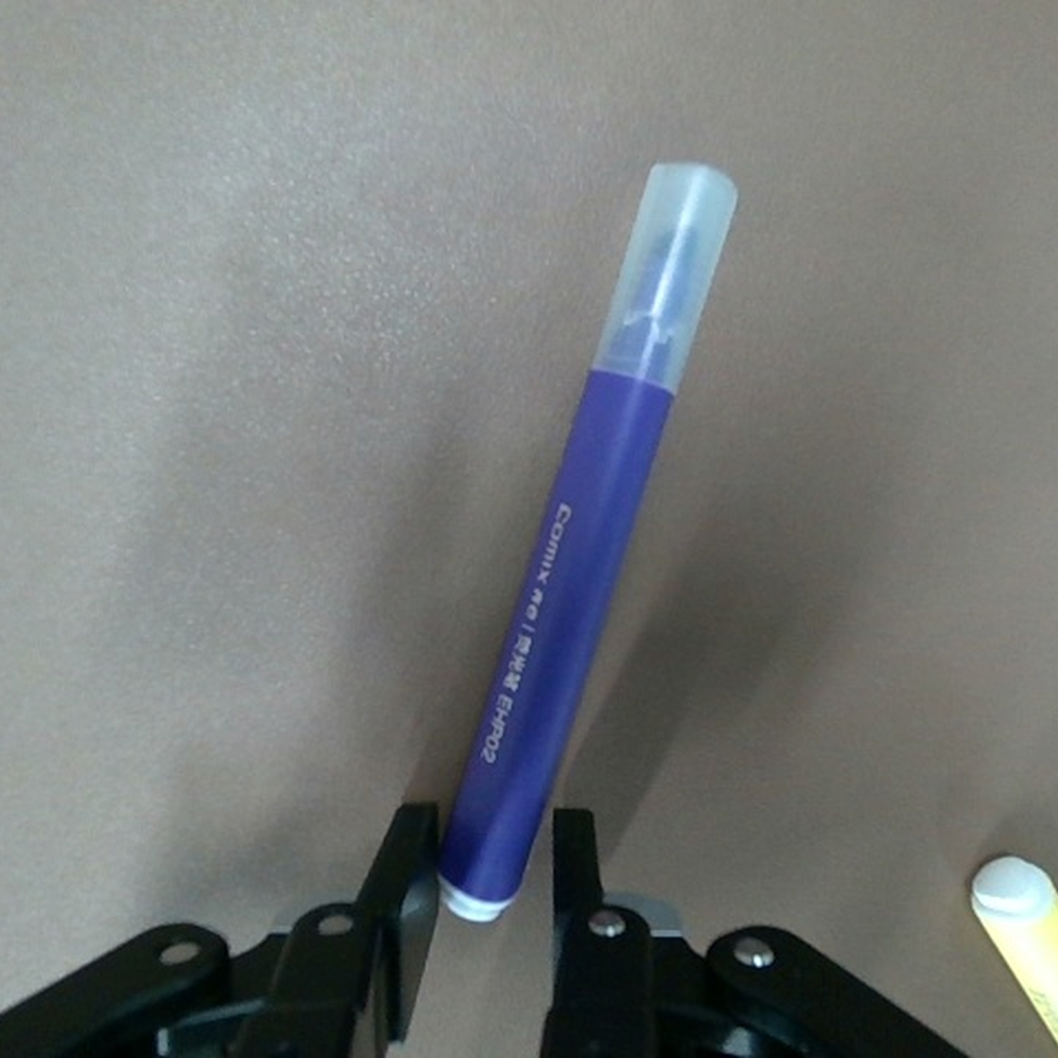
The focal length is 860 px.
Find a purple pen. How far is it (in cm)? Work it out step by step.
Pixel: (688, 199)
Edges: (464, 918), (699, 167)
Size in the image = sqrt((699 - 464)**2 + (918 - 167)**2) = 787 px
True size ~ 13.1 cm
Distance = focal length * true size / size in the image = 860 * 13.1 / 787 = 14.3 cm
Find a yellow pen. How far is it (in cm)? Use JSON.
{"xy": [1017, 904], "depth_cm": 16.5}
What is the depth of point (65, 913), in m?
0.148
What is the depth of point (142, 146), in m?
0.134
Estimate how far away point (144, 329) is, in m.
0.137
